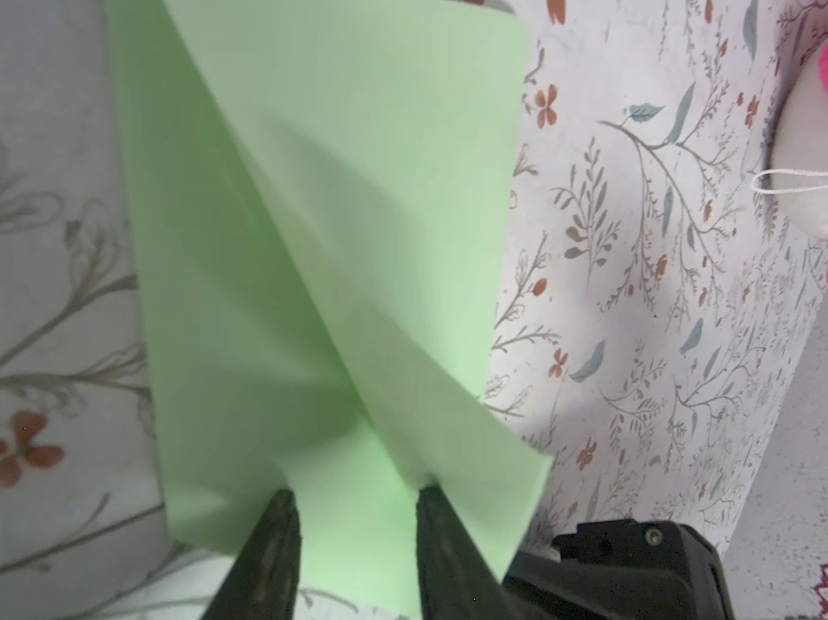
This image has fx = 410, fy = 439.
Input: Approach-axis distance from fingertips to the paper seen at (321,103), please.
Options: 0.042 m | 0.026 m | 0.069 m
Output: 0.026 m
Input: Which way, up or down in its own camera frame, should the end effector shift to point directly at the paper seen at (321,103)?
Options: up | down
Output: up
Input: Lateral shift needed to align the end effector with the paper seen at (321,103)?
Output: 0.007 m to the left.
